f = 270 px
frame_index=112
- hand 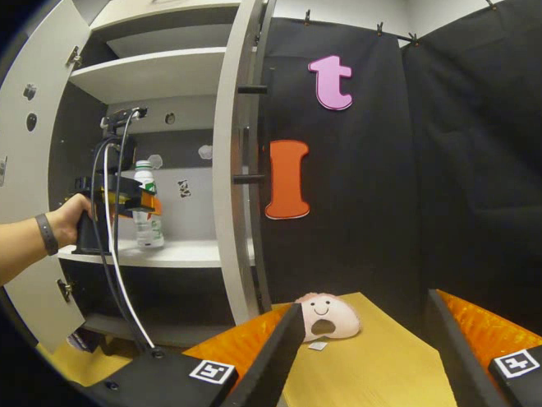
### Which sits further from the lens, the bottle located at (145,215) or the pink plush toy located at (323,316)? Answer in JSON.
{"estimate": "pink plush toy"}

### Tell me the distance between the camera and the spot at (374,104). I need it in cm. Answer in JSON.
{"estimate_cm": 94.5}

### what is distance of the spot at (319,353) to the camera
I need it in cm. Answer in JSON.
{"estimate_cm": 72.3}

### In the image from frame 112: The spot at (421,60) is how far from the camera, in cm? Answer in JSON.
{"estimate_cm": 88.5}

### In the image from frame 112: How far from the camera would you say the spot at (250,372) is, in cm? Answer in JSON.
{"estimate_cm": 8.4}

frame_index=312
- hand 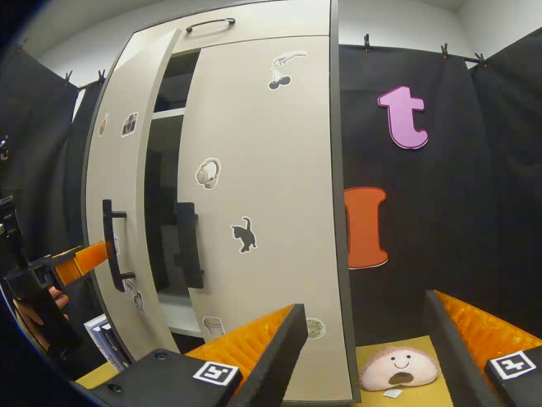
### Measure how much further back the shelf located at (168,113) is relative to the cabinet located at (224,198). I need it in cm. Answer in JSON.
{"estimate_cm": 8.7}

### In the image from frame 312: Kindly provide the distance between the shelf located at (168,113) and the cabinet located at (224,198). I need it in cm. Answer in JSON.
{"estimate_cm": 25.6}

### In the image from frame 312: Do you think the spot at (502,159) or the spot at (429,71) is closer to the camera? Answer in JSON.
{"estimate": "spot at (502,159)"}

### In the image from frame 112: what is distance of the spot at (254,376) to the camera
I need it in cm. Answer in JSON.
{"estimate_cm": 8.0}

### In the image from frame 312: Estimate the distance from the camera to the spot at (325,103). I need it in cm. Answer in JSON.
{"estimate_cm": 37.6}

